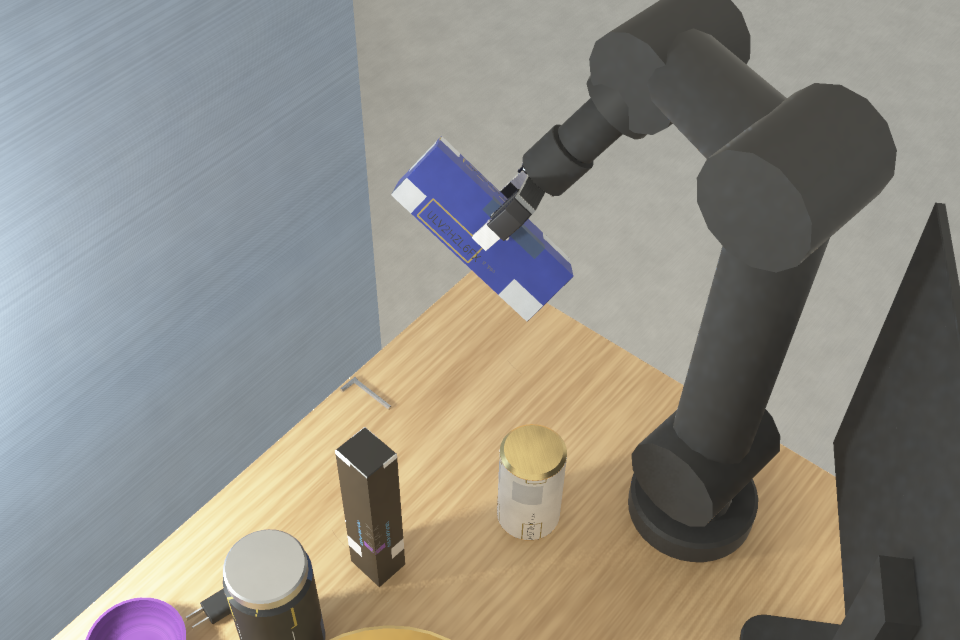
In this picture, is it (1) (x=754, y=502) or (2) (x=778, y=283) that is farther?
(1) (x=754, y=502)

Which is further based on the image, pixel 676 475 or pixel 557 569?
pixel 557 569

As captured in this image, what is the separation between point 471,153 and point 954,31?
130.3 centimetres

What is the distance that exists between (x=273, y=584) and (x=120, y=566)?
618mm

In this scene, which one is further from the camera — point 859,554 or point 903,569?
point 859,554

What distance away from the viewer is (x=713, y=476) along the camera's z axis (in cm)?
108.6

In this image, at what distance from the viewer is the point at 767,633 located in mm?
1126

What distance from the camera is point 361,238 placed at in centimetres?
159.8

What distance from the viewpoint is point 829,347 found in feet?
7.321

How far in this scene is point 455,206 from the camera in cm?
116.3

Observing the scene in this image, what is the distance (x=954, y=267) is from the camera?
2.891 ft

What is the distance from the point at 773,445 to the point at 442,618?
36.8cm

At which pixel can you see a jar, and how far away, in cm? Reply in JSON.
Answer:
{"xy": [272, 588], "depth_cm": 99.4}

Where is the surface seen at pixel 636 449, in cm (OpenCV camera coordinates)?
(15.3, 12.7, 113.4)

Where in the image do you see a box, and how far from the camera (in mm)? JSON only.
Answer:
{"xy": [464, 211], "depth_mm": 1164}

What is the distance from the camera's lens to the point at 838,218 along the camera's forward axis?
2.710 ft

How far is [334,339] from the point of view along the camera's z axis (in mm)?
1677

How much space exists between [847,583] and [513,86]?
1876 mm

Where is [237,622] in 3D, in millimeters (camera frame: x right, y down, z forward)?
(-216, 270, 1033)
